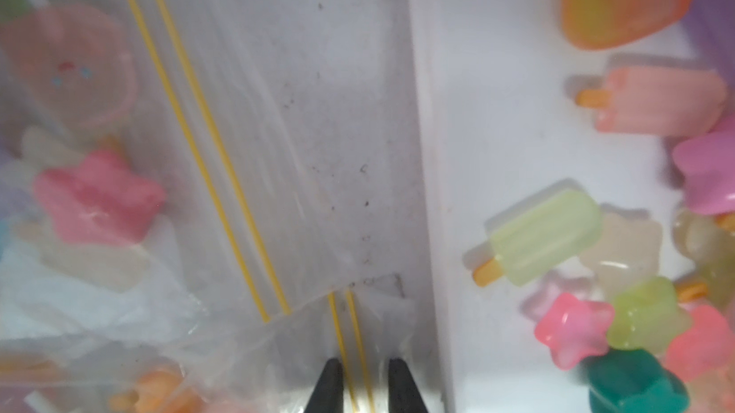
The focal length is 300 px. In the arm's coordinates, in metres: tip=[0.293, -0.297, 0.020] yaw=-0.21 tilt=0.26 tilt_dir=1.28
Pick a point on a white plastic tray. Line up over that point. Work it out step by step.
White plastic tray: pixel (508, 138)
Spot straight below the gripper: (370, 373)
Offset right in the picture ≈ 0.034 m
Offset up in the picture ≈ 0.070 m
Picture right, in the arm's axes = (cos(yaw), sin(yaw)) = (cos(-0.21), sin(-0.21)) = (0.978, -0.208)
Picture up, in the arm's axes = (-sin(yaw), cos(yaw)) = (0.208, 0.978)
Move = offset right × picture right + offset up × picture up = 0.034 × (0.978, -0.208) + 0.070 × (0.208, 0.978) = (0.048, 0.061) m
Target = tip + move = (0.293, -0.297) + (0.048, 0.061) = (0.341, -0.236) m
Length of the move = √(0.048² + 0.061²) = 0.078 m
Already lined up (within 0.02 m)? 0.078 ≥ 0.02, so no
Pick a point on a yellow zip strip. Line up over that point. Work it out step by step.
Yellow zip strip: pixel (262, 251)
Spot straight below the gripper: (370, 373)
Offset right in the picture ≈ -0.030 m
Offset up in the picture ≈ 0.041 m
Picture right, in the arm's axes = (cos(yaw), sin(yaw)) = (cos(-0.21), sin(-0.21)) = (0.978, -0.208)
Picture up, in the arm's axes = (-sin(yaw), cos(yaw)) = (0.208, 0.978)
Move = offset right × picture right + offset up × picture up = -0.030 × (0.978, -0.208) + 0.041 × (0.208, 0.978) = (-0.021, 0.046) m
Target = tip + move = (0.293, -0.297) + (-0.021, 0.046) = (0.272, -0.251) m
Length of the move = √((-0.021)² + 0.046²) = 0.051 m
Already lined up (within 0.02 m)? 0.051 ≥ 0.02, so no
